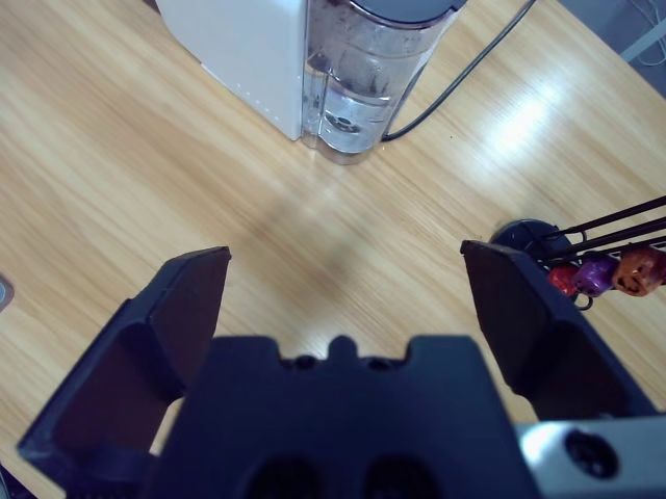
The distance between the camera and the capsule stand near x=526, y=237 comes out to 33.3 cm.
Between the capsule stand near x=526, y=237 and point x=120, y=288, the distance is 40.2 cm.
Between point x=18, y=358 and point x=189, y=94, the distance is 28.4 cm.
The depth of point x=120, y=288 is 27.1 cm.
From the viewpoint of this photo, point x=189, y=94 is 31.1 cm away.
The picture puts point x=431, y=108 at a depth of 34.7 cm.
The distance of point x=112, y=175 from point x=431, y=108 is about 33.3 cm.
Point x=112, y=175 appears at a camera distance of 28.6 cm.
